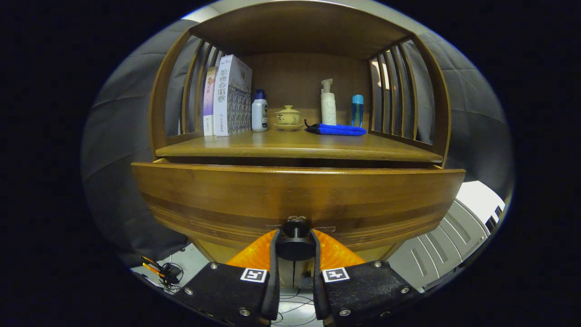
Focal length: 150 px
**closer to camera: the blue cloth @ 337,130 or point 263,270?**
point 263,270

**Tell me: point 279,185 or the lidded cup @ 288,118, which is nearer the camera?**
point 279,185

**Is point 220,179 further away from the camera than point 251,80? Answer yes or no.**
No

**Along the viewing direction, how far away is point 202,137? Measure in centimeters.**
31.4

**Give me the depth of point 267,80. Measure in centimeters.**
43.9

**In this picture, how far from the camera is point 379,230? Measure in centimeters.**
17.0

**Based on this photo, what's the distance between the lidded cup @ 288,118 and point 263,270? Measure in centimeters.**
38.5

